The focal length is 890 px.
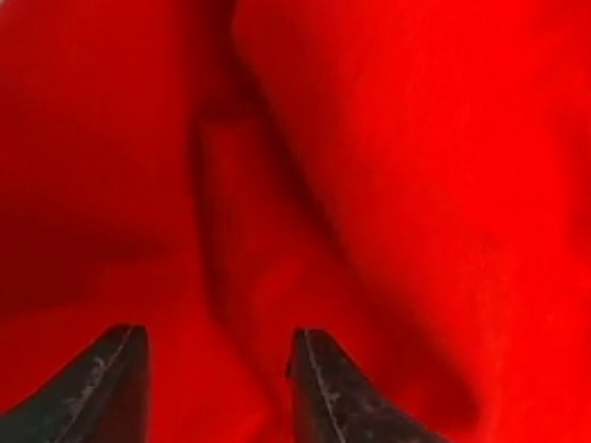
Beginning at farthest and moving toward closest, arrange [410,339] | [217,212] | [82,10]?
[410,339], [217,212], [82,10]

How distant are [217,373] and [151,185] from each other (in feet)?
0.14

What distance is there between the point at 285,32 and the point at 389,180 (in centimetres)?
3.5

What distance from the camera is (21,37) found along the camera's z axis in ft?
0.44

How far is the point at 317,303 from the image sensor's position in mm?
175

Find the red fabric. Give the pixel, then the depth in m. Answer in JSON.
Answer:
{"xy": [494, 28], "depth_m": 0.175}

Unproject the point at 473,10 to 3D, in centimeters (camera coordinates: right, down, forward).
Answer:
(3.4, -4.0, 17.2)

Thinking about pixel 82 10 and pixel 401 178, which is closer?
pixel 82 10

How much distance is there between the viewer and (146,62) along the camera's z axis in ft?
0.48

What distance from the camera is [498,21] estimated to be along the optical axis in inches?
6.88

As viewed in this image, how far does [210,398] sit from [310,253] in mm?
36

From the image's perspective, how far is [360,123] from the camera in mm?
159

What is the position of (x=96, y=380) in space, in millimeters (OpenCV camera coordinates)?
(-25, 20, 112)

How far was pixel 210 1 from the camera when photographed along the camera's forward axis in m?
0.15

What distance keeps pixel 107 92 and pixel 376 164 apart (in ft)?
0.17

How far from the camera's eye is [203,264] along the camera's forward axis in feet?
0.54

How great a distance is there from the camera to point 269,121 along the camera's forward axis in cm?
15.9

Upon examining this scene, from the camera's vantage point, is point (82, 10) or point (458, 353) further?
point (458, 353)
